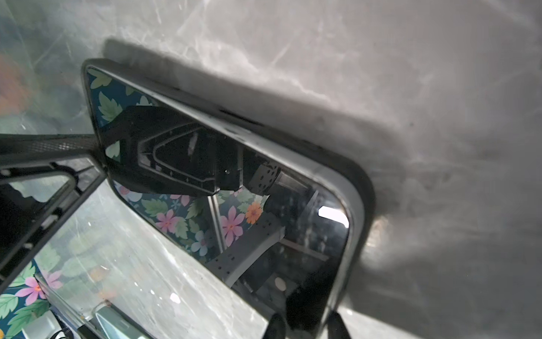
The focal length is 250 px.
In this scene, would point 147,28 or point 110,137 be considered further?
point 110,137

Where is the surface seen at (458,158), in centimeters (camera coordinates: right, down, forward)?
(4.7, -0.3, 5.8)

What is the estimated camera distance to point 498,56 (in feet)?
0.158

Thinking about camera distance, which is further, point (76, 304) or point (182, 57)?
point (76, 304)

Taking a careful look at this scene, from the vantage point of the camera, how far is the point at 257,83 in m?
0.087

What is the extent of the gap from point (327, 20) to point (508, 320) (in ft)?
0.306

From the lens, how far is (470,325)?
0.068 m

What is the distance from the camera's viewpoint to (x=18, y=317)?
1.937 ft

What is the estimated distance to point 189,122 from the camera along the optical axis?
0.333 feet

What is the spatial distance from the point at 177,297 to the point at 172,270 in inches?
1.01

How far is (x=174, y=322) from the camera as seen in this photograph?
21.2 cm

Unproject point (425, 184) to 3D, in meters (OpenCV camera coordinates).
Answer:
(0.043, 0.004, 0.064)

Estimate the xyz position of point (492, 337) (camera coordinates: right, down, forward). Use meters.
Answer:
(0.066, 0.047, 0.065)

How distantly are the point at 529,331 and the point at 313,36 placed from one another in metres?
0.098

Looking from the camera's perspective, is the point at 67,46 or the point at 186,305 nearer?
the point at 67,46

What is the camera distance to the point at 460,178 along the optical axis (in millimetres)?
59

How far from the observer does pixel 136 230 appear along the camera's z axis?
0.628ft

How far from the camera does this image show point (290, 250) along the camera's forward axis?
0.298 feet

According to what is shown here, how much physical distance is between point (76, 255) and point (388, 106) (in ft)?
1.270

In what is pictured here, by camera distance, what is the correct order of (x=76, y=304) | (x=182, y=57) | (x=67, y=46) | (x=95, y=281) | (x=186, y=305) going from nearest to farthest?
1. (x=182, y=57)
2. (x=67, y=46)
3. (x=186, y=305)
4. (x=95, y=281)
5. (x=76, y=304)

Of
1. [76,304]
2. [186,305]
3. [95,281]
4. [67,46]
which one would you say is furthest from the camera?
[76,304]

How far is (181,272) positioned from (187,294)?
0.019m

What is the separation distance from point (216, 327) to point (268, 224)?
4.52 inches
